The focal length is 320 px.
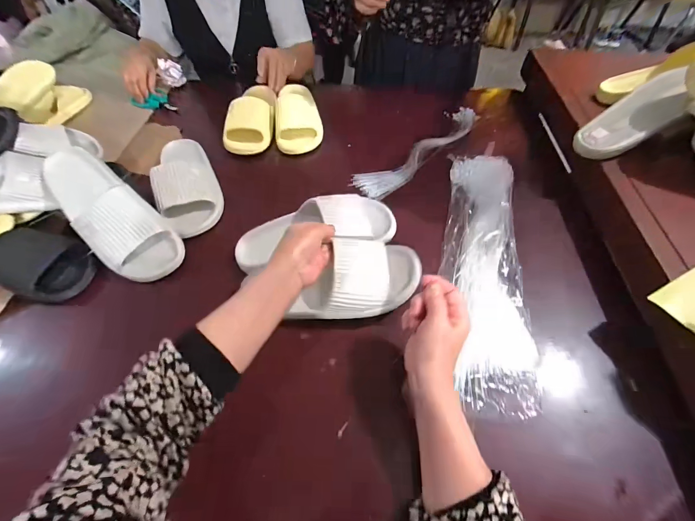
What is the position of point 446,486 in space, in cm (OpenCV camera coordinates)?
(9.8, 22.3, 31.1)

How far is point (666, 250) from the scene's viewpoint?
0.449 m

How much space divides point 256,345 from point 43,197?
49.9 cm

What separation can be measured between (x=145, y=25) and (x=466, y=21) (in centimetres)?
89.7

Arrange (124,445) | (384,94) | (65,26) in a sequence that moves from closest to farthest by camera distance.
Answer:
(124,445)
(384,94)
(65,26)

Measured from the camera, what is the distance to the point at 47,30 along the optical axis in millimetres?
1224

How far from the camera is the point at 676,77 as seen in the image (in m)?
0.528

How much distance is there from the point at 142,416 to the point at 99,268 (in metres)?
0.365

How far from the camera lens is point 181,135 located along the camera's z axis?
2.502 feet

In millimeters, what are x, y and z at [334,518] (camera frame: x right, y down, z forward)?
(-20, 397, 486)

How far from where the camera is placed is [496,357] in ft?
1.393

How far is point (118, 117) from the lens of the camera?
1186mm

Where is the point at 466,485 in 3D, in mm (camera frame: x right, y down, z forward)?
(114, 216, 302)

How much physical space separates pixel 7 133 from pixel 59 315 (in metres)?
0.343

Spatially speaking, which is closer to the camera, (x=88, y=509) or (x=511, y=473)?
(x=88, y=509)

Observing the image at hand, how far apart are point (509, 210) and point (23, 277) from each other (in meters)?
0.796

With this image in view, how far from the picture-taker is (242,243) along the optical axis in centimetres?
52.8

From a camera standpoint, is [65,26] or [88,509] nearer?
[88,509]

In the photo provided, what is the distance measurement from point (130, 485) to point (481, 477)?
30.3 cm

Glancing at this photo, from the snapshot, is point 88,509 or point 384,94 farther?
point 384,94

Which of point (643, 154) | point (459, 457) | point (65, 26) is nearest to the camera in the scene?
point (459, 457)

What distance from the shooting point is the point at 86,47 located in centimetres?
126.4

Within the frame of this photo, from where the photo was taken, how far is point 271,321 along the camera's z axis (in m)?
0.357
